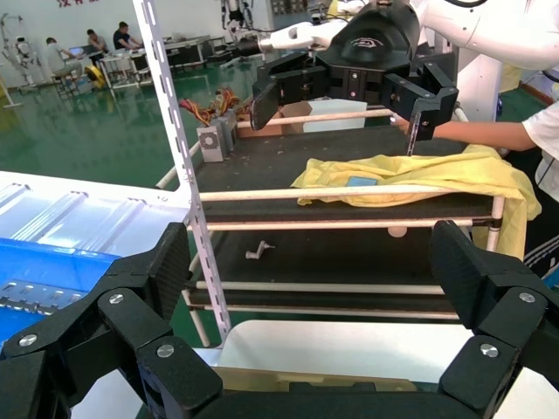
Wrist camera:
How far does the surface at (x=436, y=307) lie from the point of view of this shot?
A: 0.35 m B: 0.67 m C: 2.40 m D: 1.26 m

D

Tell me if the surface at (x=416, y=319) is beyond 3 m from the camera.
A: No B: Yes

A

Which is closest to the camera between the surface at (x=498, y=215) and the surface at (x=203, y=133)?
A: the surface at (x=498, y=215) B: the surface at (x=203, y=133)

A

